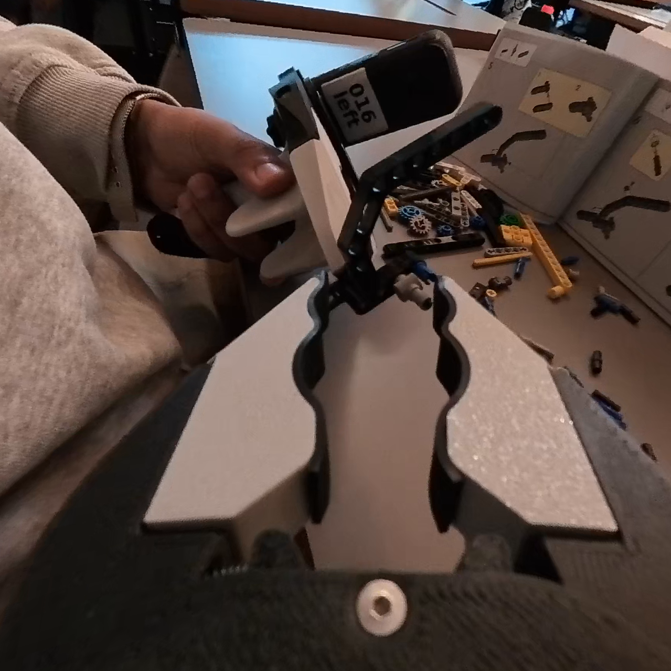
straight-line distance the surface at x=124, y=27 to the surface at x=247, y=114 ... 0.666 m
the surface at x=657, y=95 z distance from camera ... 0.275 m
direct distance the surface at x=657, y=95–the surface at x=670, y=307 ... 0.157 m
